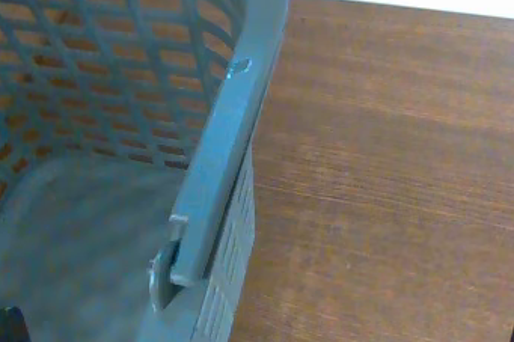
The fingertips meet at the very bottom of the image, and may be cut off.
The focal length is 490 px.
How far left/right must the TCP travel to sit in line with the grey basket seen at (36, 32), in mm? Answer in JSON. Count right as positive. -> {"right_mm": -162}
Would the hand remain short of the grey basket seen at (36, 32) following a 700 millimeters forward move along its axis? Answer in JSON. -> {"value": false}
